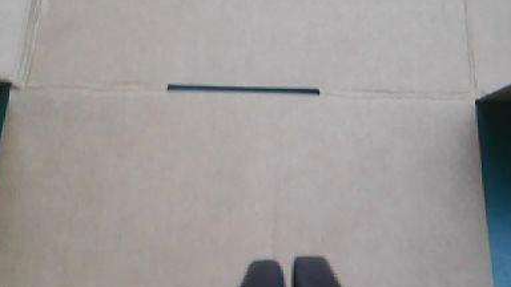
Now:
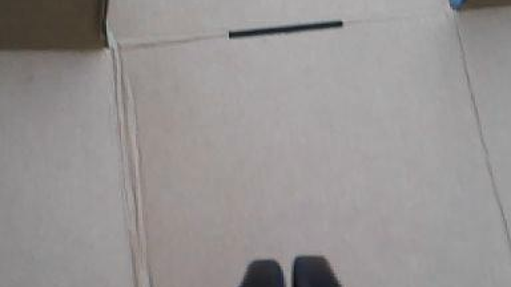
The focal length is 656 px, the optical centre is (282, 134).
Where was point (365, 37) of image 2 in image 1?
out of view
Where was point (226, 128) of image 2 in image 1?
out of view
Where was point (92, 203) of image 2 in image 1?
out of view
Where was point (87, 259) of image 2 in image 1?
out of view
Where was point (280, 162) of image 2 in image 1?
out of view
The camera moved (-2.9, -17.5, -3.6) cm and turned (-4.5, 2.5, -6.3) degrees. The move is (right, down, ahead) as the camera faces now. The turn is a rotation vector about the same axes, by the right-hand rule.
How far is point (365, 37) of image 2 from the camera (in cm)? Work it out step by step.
Same point in image 1: out of view, so can't triangulate
Estimated depth ≈ 34.4 cm
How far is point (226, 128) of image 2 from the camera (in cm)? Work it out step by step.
Same point in image 1: out of view, so can't triangulate
Estimated depth ≈ 32.0 cm
